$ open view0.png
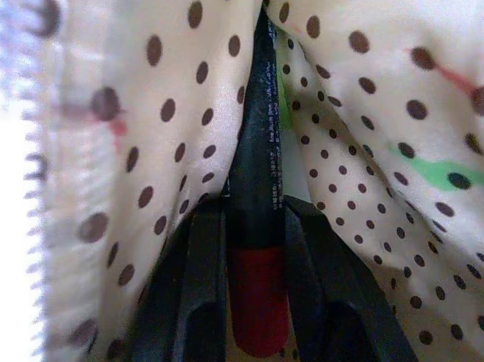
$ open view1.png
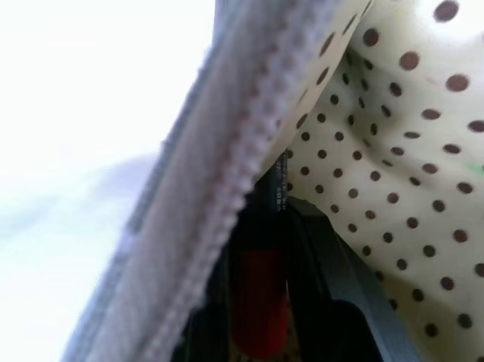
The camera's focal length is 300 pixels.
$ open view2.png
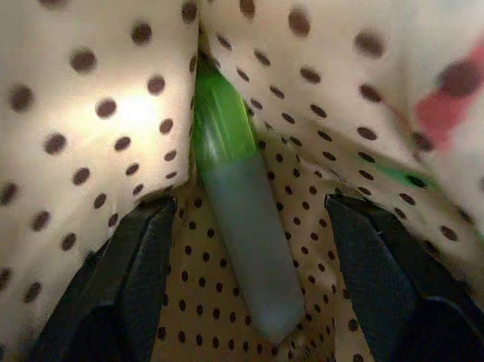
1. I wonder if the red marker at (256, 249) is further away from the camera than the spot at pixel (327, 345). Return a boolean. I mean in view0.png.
true
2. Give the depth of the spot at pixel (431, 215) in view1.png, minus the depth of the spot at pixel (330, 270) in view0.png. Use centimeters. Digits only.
2.5
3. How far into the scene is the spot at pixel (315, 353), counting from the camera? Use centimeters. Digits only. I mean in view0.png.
6.6
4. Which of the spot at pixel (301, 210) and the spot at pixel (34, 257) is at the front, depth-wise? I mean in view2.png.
spot at pixel (34, 257)
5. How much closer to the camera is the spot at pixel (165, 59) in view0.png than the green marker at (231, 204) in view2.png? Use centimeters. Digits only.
5.3
